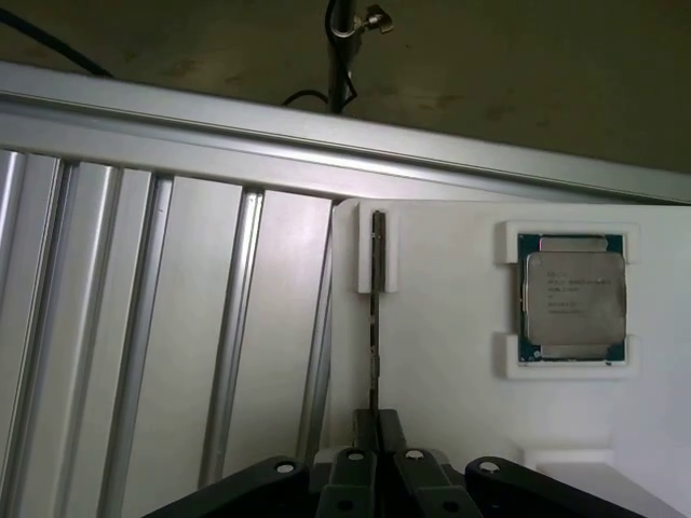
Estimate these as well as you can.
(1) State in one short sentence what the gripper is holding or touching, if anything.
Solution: The gripper's jaws appear to be at the near end of a thin, dark upright strip that looks like a memory module seen edge-on.
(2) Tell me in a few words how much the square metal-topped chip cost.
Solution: Can't tell from the photo.
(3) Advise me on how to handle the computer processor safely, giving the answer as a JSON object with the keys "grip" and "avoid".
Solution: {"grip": "hold it gently by its outer edges", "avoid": "touching the contacts underneath, dropping it or exposing it to static"}
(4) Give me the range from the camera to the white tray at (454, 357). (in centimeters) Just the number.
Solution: 17.9
